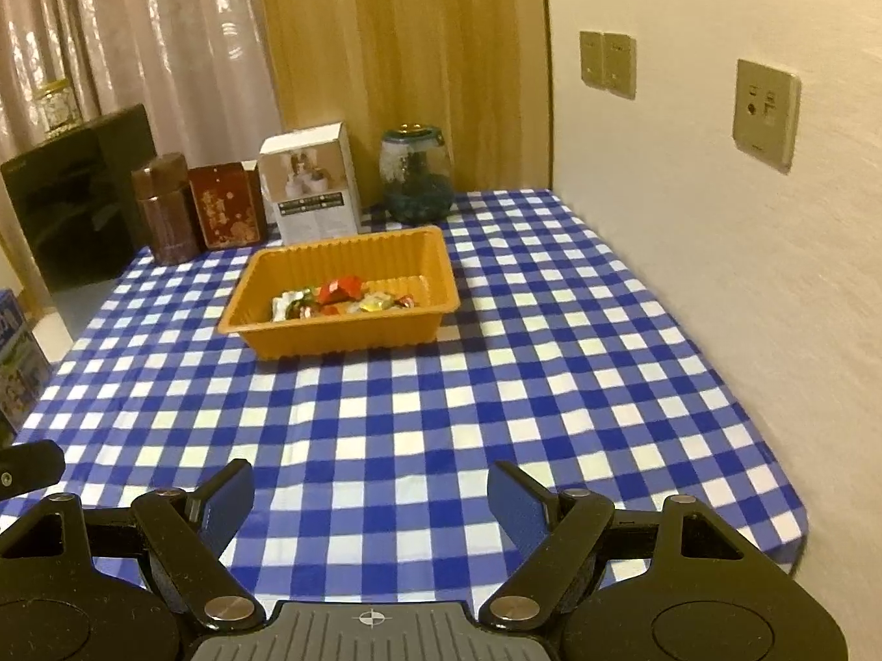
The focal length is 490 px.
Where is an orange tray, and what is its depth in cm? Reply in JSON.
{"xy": [396, 260], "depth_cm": 68.4}
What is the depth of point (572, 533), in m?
0.075
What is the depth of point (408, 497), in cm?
40.1
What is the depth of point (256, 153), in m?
1.663
